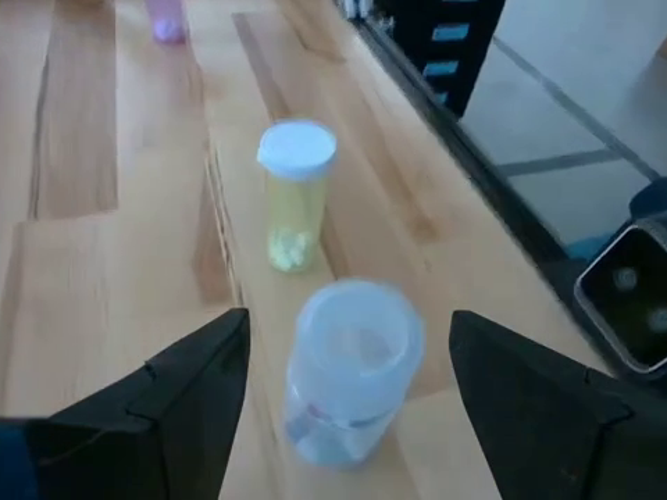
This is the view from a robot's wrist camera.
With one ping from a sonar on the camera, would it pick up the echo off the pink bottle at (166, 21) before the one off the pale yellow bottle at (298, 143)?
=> no
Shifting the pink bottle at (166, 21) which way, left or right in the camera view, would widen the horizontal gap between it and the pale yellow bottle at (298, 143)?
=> left
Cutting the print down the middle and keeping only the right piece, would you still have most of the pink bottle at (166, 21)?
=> no
